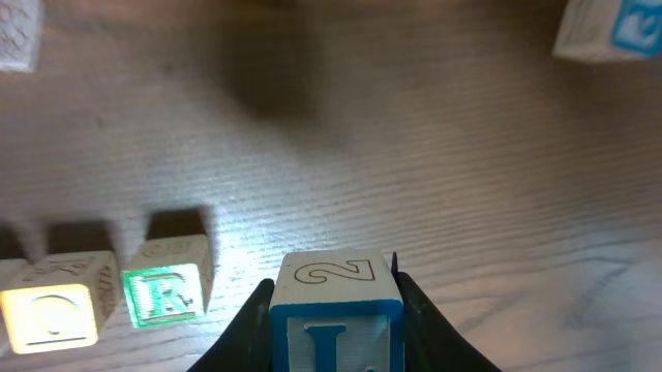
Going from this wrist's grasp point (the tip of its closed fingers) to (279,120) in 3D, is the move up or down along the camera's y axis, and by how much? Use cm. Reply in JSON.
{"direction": "up", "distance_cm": 6.6}

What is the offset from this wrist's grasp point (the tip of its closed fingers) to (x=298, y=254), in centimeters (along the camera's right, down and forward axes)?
(-0.8, -1.4, 0.3)

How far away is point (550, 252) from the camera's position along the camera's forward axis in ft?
0.715

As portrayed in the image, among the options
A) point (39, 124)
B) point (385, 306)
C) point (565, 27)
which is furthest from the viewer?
point (565, 27)

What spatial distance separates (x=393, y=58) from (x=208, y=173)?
106mm

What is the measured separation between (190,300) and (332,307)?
0.097m

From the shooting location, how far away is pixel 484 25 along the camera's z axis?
6.68 inches

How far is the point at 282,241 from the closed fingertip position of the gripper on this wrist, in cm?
8.7

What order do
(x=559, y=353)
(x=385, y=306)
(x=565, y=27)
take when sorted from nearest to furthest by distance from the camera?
(x=385, y=306)
(x=565, y=27)
(x=559, y=353)

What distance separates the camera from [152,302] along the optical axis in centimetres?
14.1

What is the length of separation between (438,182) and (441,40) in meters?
0.074

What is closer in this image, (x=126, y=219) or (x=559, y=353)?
(x=126, y=219)

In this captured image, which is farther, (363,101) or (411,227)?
(411,227)

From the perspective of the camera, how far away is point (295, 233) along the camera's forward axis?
0.178 meters

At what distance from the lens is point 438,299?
0.685 ft

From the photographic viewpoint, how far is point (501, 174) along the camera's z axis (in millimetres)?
195

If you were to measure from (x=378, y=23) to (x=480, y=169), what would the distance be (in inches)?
3.88

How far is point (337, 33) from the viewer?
0.157 metres

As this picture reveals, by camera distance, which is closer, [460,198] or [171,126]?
[171,126]

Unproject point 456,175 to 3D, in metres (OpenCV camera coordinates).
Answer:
(0.073, -0.005, 0.189)

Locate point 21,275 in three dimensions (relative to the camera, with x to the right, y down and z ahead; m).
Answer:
(-0.127, 0.038, 0.138)

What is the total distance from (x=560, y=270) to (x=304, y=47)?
217mm

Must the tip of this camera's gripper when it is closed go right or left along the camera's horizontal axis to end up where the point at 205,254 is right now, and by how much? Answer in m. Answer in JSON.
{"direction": "left", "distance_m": 0.058}

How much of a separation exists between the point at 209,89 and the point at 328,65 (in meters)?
0.056

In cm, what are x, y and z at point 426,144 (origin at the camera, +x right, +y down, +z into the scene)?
(5.3, -2.2, 18.0)

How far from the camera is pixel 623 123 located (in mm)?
203

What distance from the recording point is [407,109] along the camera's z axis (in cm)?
17.3
